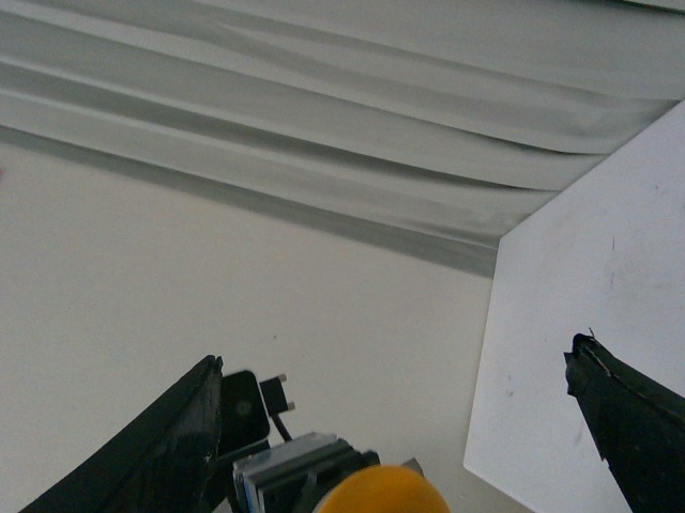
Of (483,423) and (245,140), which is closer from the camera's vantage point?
(245,140)

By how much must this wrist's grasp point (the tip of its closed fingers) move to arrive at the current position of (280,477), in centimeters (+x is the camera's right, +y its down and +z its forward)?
(-2.7, 4.5, 3.3)

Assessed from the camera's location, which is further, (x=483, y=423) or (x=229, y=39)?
(x=483, y=423)

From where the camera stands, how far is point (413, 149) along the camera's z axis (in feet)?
2.007

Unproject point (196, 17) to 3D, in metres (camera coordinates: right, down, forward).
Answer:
(-0.155, -0.259, 0.447)

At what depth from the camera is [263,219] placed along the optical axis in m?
0.865

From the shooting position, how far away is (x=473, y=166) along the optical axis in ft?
2.082

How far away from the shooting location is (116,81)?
58.4 centimetres

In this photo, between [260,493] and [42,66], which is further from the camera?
[42,66]

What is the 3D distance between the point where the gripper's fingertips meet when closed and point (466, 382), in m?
0.790

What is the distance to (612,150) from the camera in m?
0.561

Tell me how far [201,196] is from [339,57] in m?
0.502

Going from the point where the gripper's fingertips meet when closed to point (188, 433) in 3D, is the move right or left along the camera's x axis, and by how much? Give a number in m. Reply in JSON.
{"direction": "left", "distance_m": 0.037}

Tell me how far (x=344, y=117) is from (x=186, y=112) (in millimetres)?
239

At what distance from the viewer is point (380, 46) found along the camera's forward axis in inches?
17.15

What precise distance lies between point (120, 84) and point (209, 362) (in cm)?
63.2

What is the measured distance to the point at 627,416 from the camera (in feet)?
0.263

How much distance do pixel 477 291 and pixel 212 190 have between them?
579mm

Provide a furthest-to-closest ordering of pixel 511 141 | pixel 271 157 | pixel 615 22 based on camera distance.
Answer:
pixel 271 157 → pixel 511 141 → pixel 615 22

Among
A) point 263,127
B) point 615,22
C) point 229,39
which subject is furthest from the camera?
point 263,127

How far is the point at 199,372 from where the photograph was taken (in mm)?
88

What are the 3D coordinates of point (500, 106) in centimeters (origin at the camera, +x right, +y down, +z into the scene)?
(18.6, -18.4, 50.0)

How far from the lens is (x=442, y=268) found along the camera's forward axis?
872 mm

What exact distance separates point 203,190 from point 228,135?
0.237m

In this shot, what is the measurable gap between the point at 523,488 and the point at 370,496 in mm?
613

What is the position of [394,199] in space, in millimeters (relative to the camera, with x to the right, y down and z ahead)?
(95, -115, 785)

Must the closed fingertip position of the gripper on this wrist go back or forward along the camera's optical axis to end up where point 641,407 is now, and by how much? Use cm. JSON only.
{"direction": "back", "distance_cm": 2.4}
